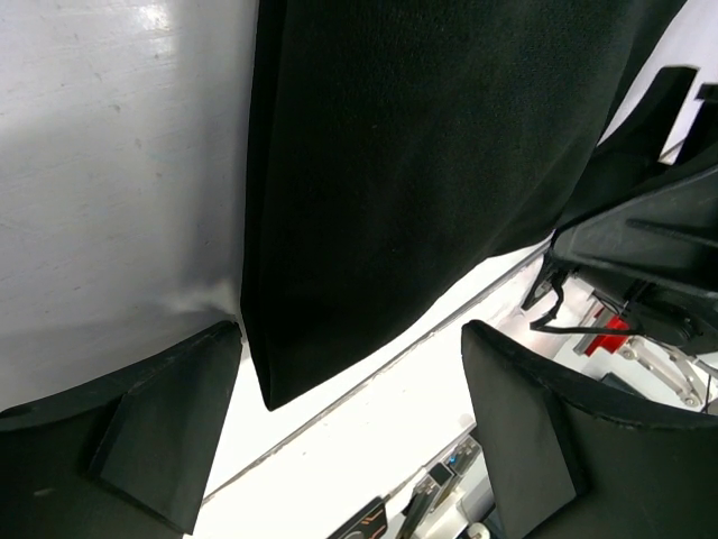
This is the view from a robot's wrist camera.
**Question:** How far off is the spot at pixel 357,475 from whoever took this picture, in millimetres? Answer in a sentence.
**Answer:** In this image, the depth of the spot at pixel 357,475 is roughly 421 mm.

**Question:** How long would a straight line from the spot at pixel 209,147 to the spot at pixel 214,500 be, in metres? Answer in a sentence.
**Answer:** The distance separating the spot at pixel 209,147 and the spot at pixel 214,500 is roughly 0.193 m.

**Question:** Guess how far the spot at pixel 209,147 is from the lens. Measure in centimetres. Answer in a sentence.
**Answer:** The depth of the spot at pixel 209,147 is 10.3 cm.

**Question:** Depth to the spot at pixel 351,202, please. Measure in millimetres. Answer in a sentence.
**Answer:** Looking through the camera, the spot at pixel 351,202 is about 113 mm away.

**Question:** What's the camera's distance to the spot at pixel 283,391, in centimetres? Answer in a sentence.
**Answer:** The z-distance from the camera to the spot at pixel 283,391 is 15.7 cm.

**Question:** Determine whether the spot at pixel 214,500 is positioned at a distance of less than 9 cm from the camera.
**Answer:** no

